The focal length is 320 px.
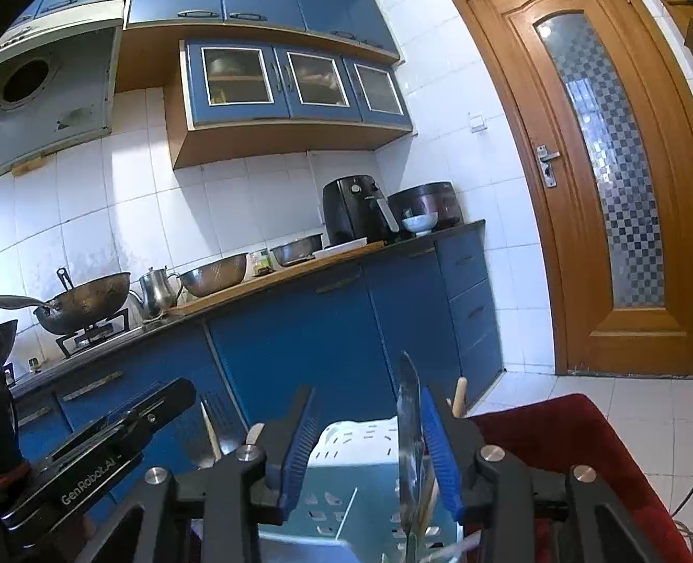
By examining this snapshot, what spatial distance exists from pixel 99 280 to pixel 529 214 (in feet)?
5.131

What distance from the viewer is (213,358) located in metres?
0.648

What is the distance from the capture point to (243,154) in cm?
124.4

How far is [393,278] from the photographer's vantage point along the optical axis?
1.021 metres

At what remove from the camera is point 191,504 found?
0.061m

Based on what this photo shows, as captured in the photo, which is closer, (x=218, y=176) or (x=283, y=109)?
(x=283, y=109)

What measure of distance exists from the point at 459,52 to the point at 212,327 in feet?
5.189

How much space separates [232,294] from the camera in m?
0.680

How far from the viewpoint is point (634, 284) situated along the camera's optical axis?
923mm

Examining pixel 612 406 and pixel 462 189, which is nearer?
pixel 612 406

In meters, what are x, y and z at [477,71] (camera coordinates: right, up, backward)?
(0.586, 1.010, -1.184)

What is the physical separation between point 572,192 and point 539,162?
190 millimetres

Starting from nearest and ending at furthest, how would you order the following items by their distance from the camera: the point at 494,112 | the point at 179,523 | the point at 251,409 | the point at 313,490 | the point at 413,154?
the point at 179,523
the point at 313,490
the point at 251,409
the point at 494,112
the point at 413,154

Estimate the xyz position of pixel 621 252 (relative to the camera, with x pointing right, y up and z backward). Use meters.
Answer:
(1.110, 0.151, -0.949)

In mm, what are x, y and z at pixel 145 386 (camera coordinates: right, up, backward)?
(-420, -204, -542)

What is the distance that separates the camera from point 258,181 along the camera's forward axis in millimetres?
1314

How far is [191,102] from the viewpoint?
83.5 cm

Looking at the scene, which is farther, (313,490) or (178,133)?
(178,133)

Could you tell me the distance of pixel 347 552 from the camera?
4.39 inches

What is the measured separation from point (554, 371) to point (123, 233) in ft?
6.439

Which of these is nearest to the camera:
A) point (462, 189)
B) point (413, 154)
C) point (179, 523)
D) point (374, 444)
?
point (179, 523)

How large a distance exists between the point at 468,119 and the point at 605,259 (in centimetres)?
88.3

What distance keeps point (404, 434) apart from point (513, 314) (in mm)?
1480
